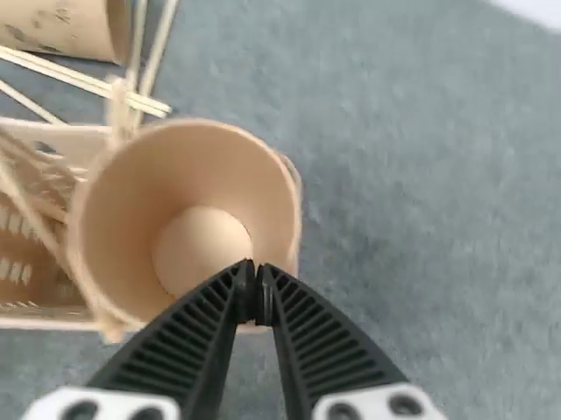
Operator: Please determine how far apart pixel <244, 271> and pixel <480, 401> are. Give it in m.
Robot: 0.291
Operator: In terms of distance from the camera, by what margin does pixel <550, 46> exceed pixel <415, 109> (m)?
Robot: 0.061
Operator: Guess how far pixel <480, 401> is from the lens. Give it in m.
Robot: 0.318
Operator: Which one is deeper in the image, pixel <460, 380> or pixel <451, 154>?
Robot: pixel <451, 154>
